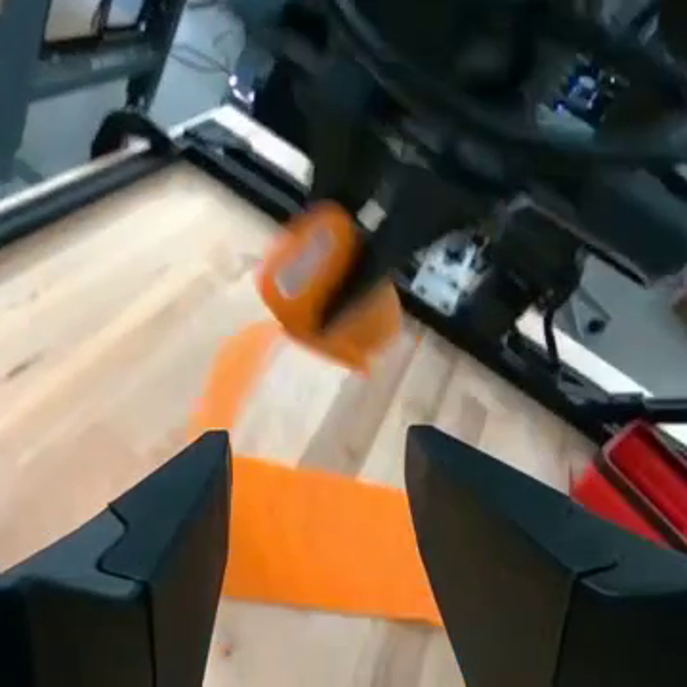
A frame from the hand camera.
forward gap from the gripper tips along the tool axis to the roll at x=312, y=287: 11.9 cm
